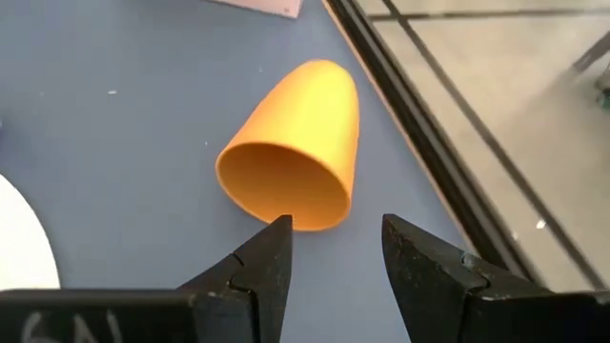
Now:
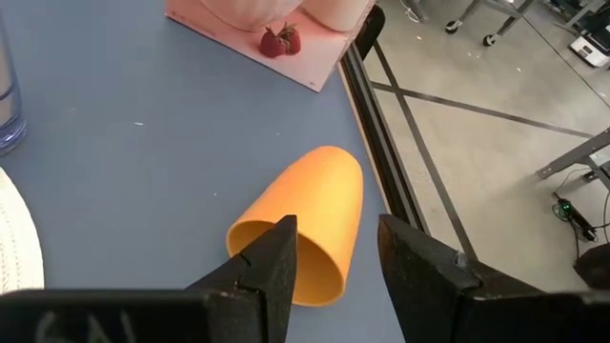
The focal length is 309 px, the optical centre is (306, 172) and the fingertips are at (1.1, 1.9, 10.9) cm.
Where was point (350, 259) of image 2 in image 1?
[353, 176]
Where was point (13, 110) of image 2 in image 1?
out of view
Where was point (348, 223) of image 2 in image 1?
[346, 137]
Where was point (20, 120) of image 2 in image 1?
out of view
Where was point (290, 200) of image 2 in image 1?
[280, 118]
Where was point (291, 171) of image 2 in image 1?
[278, 89]
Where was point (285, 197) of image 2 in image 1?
[274, 116]
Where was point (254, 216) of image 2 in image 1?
[243, 139]
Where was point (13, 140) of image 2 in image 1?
out of view
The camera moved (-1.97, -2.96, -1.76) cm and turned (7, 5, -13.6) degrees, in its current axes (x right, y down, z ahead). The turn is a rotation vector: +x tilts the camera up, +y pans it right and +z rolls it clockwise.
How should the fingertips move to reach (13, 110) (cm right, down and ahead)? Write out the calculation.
Match in image 1: out of view, so can't triangulate
Depth: about 19.0 cm
Right of the camera: about -18.2 cm
Down from the camera: about -3.9 cm
From the fingertips = (right, down, depth) - fingertips = (-18.2, -3.9, 19.0) - (1.1, 1.9, 10.9) = (-19.3, -5.8, 8.1) cm
Between the fingers? no
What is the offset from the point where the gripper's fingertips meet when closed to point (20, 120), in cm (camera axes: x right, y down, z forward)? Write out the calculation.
Match in image 1: out of view, so can't triangulate
Depth: about 20.0 cm
Right of the camera: about -18.8 cm
Down from the camera: about -3.4 cm
From the fingertips = (right, down, depth) - fingertips = (-18.8, -3.4, 20.0) - (1.1, 1.9, 10.9) = (-19.9, -5.3, 9.1) cm
Between the fingers? no
